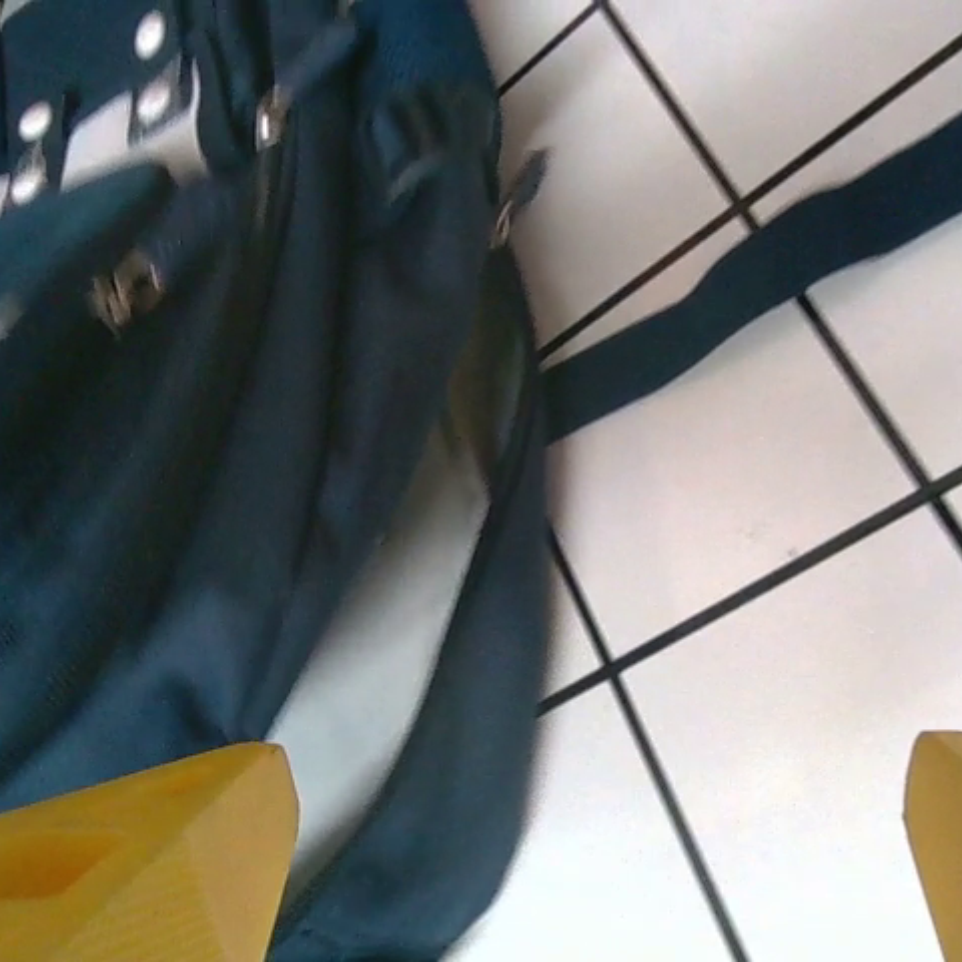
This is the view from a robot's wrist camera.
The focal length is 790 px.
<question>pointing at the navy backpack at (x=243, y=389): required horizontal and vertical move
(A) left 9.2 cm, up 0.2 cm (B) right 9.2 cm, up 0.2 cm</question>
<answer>(A) left 9.2 cm, up 0.2 cm</answer>
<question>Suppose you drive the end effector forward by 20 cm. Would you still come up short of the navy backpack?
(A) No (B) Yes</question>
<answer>(A) No</answer>
